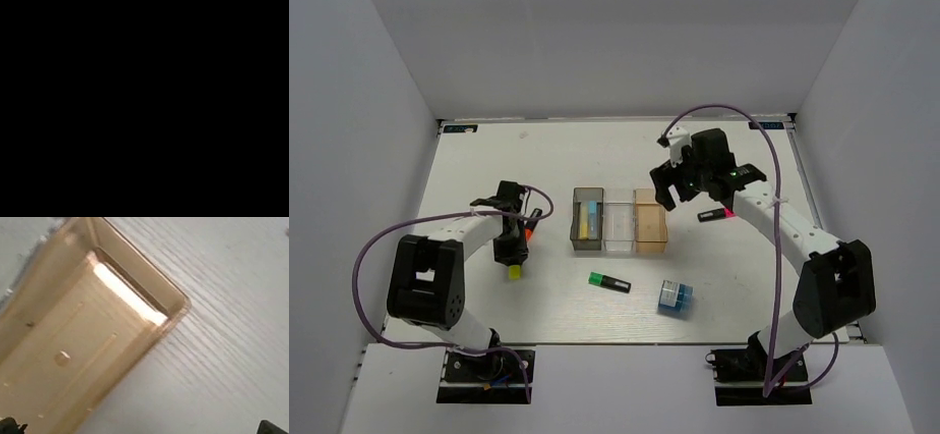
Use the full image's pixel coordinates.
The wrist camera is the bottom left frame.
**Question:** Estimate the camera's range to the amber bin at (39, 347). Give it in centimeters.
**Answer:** approx. 29.8 cm

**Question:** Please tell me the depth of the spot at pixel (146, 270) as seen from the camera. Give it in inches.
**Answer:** approx. 10.2 in

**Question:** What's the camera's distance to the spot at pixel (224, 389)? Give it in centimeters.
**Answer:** approx. 29.8 cm

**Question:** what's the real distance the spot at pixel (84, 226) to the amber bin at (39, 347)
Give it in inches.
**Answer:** approx. 3.6 in

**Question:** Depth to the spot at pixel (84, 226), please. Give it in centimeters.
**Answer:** approx. 25.7 cm

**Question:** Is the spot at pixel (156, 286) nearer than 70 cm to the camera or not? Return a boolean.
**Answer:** true

